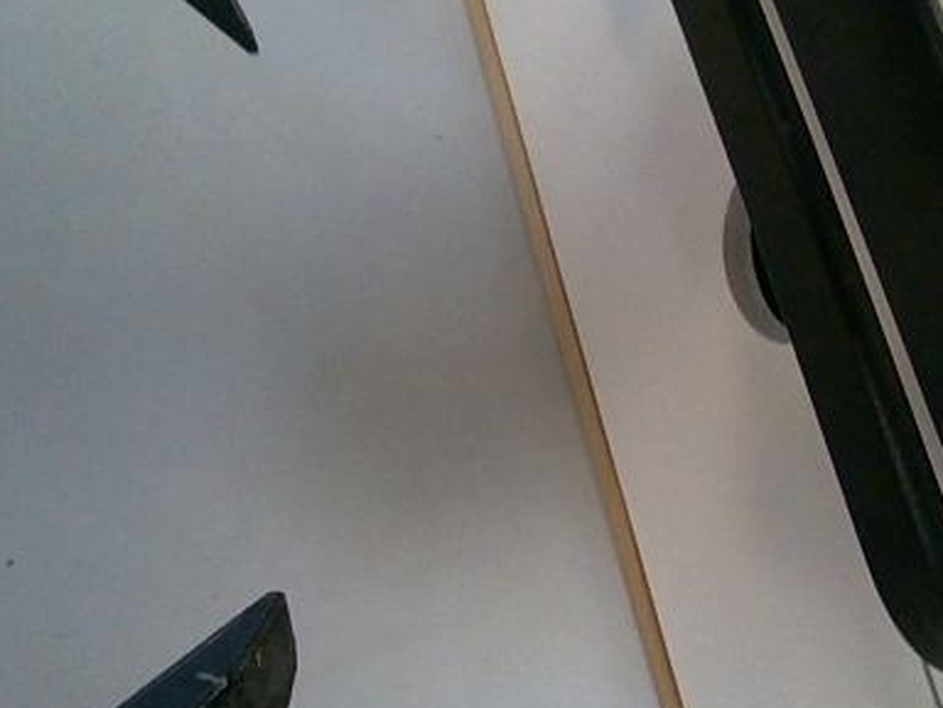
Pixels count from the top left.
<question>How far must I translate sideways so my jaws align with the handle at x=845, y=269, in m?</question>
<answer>right: 0.028</answer>
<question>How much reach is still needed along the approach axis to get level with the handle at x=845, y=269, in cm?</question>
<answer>5.8</answer>
